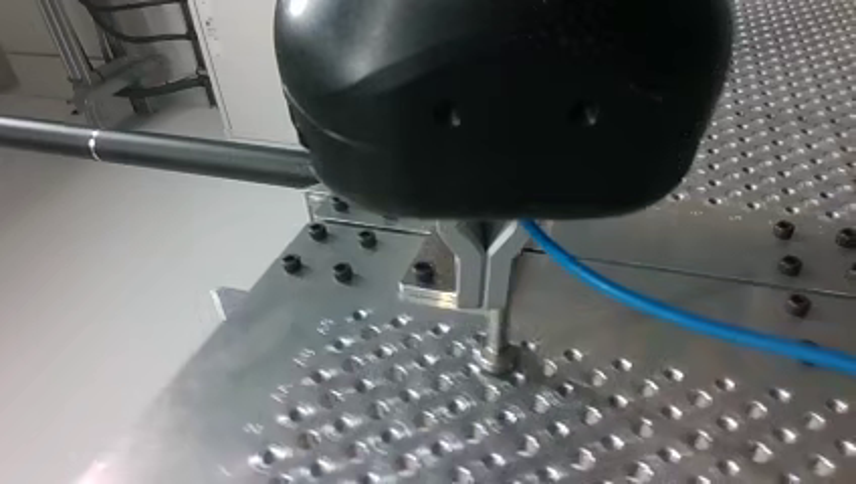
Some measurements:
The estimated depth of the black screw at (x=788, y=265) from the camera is 297 mm.
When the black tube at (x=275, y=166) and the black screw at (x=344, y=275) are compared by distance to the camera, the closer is the black screw.
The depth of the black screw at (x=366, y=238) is 330 mm.
